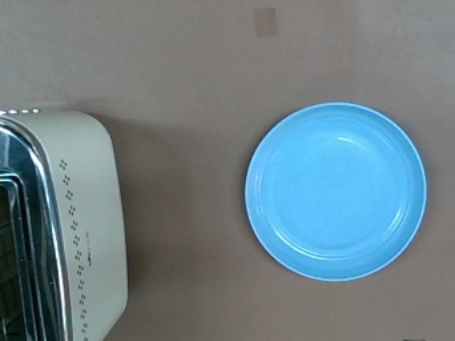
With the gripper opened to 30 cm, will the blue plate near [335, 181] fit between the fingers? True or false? True
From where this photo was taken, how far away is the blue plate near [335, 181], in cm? 58.1 cm
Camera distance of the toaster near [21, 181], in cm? 39.9 cm
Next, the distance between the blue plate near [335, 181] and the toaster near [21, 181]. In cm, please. 31.9 cm
